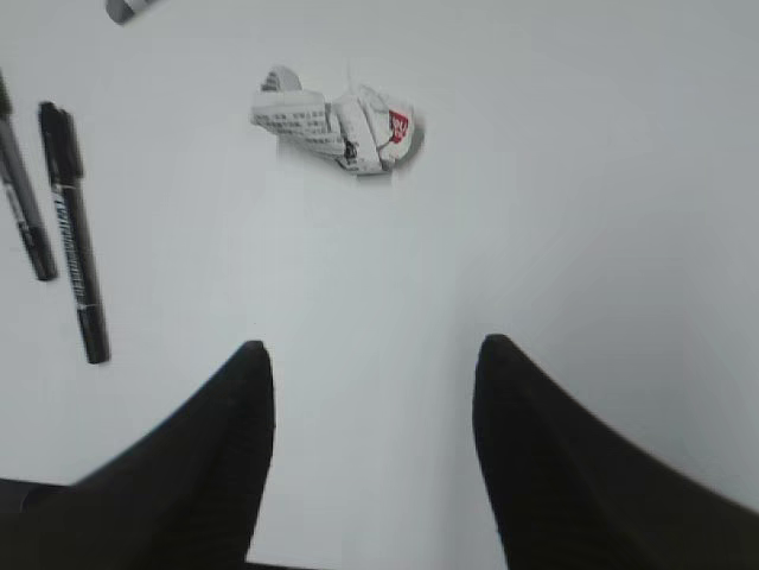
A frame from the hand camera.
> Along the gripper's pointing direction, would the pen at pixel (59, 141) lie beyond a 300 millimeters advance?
No
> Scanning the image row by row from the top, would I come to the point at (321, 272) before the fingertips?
Yes
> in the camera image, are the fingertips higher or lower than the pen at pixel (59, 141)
Lower
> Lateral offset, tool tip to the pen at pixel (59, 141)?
15.5 centimeters left
